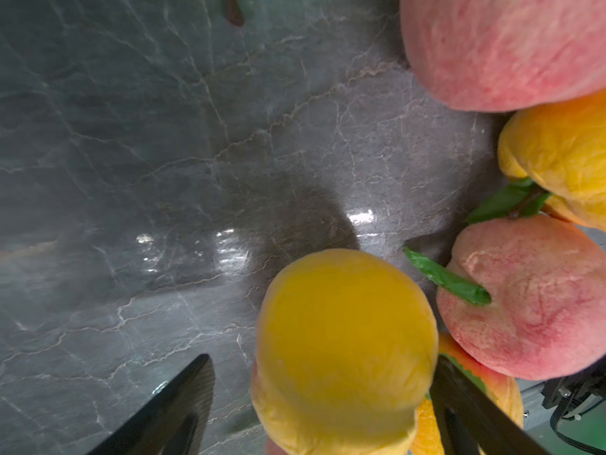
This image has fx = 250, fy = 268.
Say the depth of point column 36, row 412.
Approx. 12.4 centimeters.

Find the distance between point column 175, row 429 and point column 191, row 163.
Approx. 8.3 centimeters.

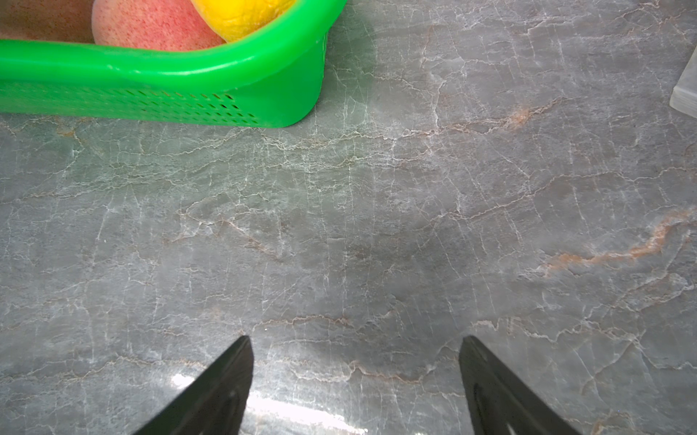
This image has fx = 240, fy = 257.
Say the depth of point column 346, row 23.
Approx. 21.2 centimeters.

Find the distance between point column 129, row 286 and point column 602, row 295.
Approx. 31.5 centimeters.

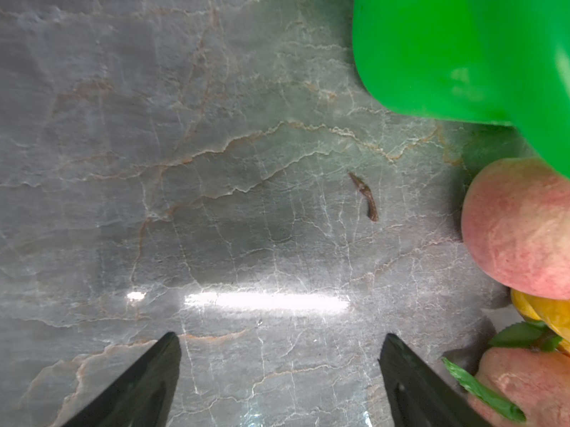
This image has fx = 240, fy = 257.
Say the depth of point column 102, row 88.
Approx. 9.7 centimeters.

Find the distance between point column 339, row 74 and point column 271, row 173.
Approx. 6.0 centimeters.

